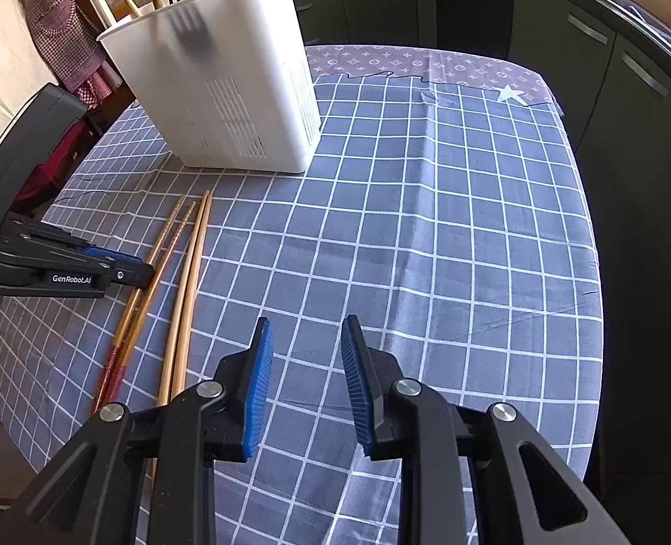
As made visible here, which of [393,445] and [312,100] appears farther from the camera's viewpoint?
[312,100]

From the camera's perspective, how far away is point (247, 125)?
0.206 m

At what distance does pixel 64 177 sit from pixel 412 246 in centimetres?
145.7

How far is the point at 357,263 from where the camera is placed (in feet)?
0.676

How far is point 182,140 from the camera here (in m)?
0.236

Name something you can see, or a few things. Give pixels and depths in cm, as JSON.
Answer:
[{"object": "white slotted utensil holder", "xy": [227, 78], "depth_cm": 16.7}, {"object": "table", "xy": [437, 220], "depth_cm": 21.2}]

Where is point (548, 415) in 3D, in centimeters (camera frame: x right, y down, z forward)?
(12.7, 8.5, 14.5)

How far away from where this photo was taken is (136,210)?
0.261 meters

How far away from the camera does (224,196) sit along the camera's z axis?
250mm

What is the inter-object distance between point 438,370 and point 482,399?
3.2 centimetres

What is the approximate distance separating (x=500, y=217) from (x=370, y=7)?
5.577 ft

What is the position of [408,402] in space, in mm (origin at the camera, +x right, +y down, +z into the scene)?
(18, 32, 73)

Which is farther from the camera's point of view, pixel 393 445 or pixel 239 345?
pixel 239 345

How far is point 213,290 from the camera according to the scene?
0.211m

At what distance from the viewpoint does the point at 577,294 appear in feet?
0.566

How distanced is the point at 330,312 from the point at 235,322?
0.061m

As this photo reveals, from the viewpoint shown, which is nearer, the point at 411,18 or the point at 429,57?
the point at 429,57

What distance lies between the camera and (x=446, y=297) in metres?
0.188
